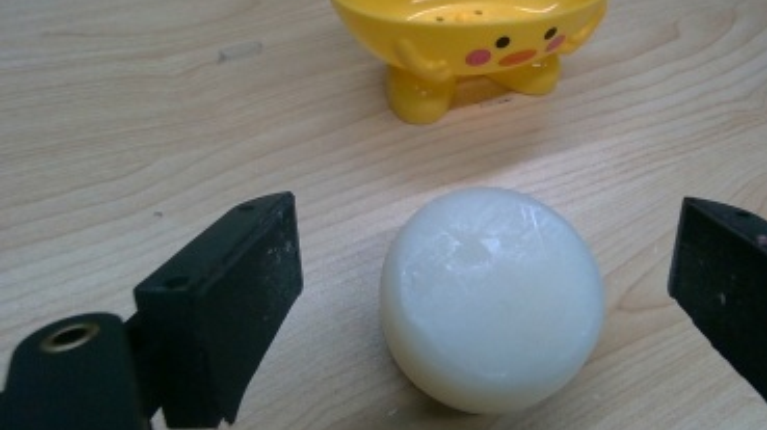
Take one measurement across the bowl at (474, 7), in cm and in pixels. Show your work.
Actual size ≈ 10.0 cm
Edge pixels: (352, 33), (591, 33)
Apparent size = 591 - 352 = 239 px
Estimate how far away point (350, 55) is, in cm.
22.6
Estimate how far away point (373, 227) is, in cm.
17.4
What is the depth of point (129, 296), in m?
0.149
